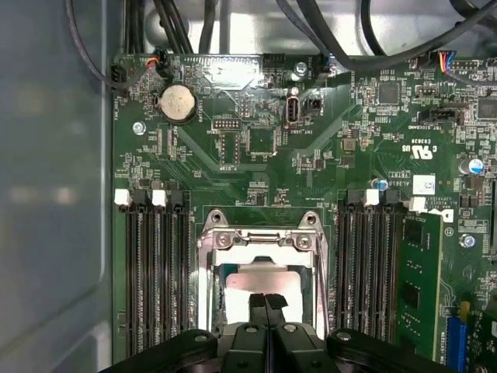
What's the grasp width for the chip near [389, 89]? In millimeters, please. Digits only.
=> 11
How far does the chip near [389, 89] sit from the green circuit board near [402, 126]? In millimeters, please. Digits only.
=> 23
